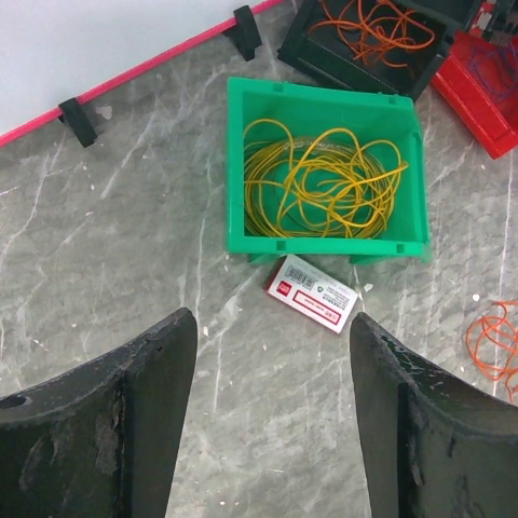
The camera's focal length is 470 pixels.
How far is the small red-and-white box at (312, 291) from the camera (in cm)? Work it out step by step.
Actual size ≈ 3.7 cm
Opposite edges: (300, 312), (323, 273)
Size in pixels = √((323 − 300)² + (312 − 273)²) = 45 px
Depth = focal length × actual size ÷ size in pixels = 470 × 3.7 ÷ 45 = 38.6 cm
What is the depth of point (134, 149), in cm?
36.8
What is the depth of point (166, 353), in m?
0.11
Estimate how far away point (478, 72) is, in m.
0.47
